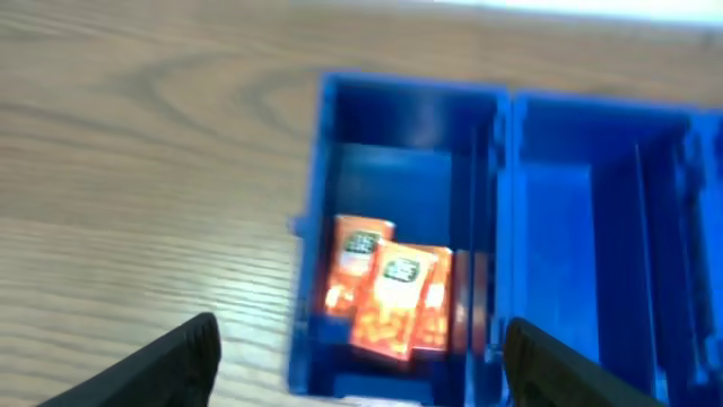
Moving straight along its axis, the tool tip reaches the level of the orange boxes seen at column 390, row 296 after 4 inches.
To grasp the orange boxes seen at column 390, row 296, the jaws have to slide right.
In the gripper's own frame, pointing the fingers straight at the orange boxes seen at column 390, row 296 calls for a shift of 1 inch to the right and 3 inches down.
